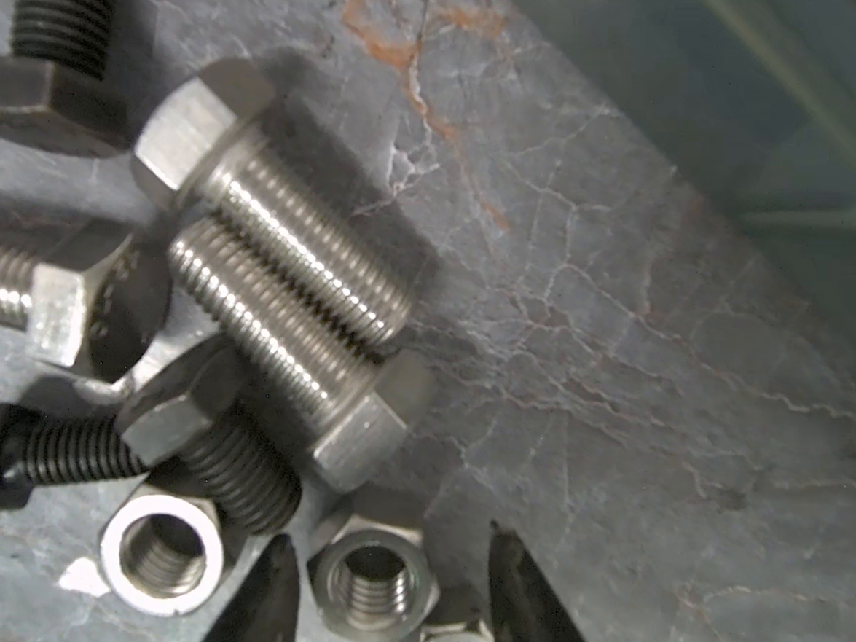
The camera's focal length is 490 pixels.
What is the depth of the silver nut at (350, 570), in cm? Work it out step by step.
Physical size ~ 2.3 cm
Opposite edges: (310, 579), (424, 554)
Size in pixels = sqrt((424 - 310)**2 + (579 - 554)**2) = 117 px
Distance from the camera = focal length * physical size / size in pixels = 490 * 2.3 / 117 = 9.6 cm
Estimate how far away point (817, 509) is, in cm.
10.7
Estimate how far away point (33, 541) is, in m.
0.10
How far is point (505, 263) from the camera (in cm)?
9.9
